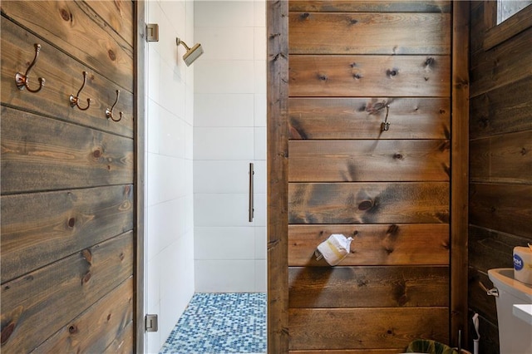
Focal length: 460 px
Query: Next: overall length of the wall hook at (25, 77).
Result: 12.0 cm.
